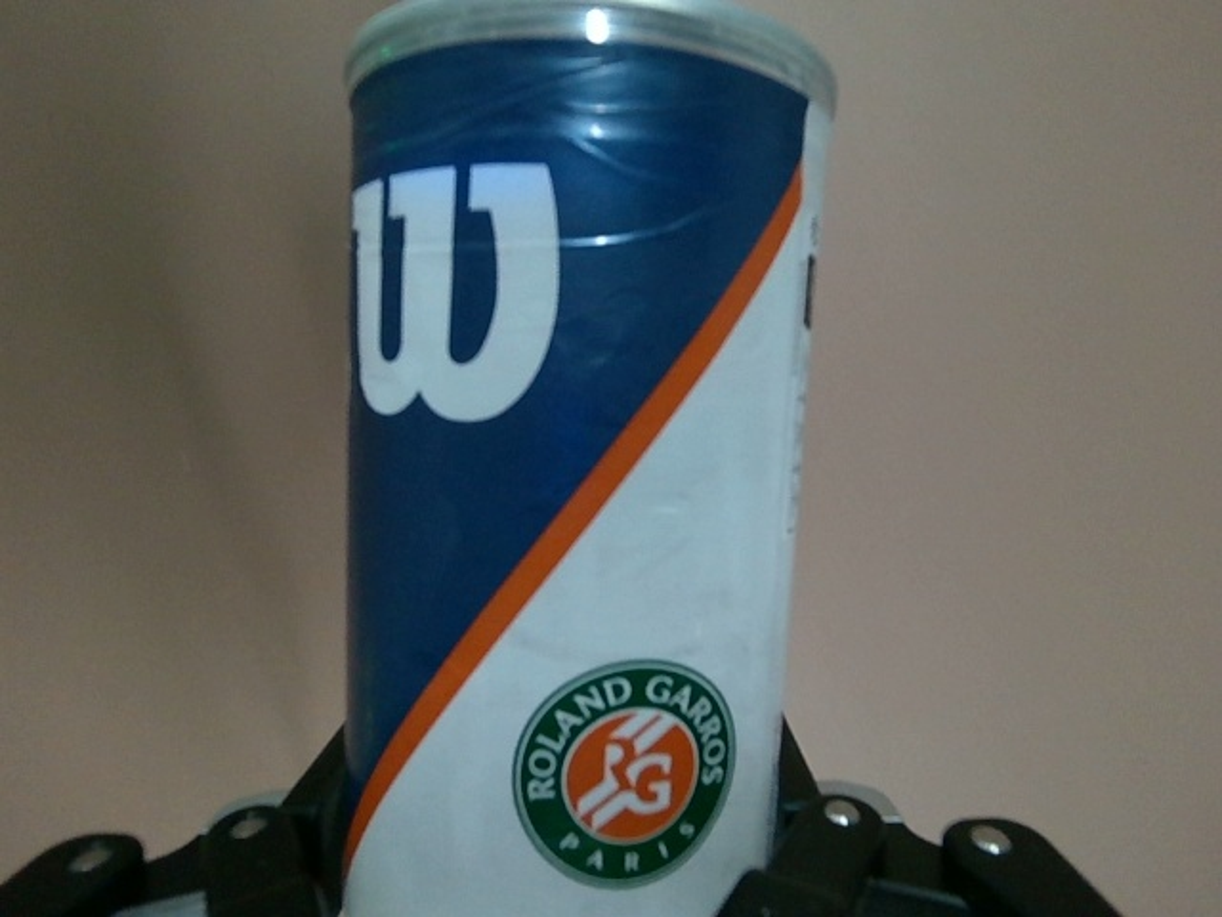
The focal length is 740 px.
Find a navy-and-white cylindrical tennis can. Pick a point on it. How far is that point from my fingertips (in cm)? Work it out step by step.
Where the fingertips would meet: at (567, 730), depth: about 16.4 cm
Navy-and-white cylindrical tennis can: at (575, 461), depth: about 9.1 cm
Forward = object depth - fingertip depth = 9.1 - 16.4 = -7.3 cm
Right of the fingertips: about 0.6 cm
Down from the fingertips: about -6.0 cm
Total distance = sqrt(forward^2 + right^2 + down^2) = sqrt((-7.3)^2 + 0.6^2 + (-6.0)^2) = 9.5 cm
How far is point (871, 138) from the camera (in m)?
0.27
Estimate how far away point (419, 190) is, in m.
0.09
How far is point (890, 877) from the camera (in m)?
0.10
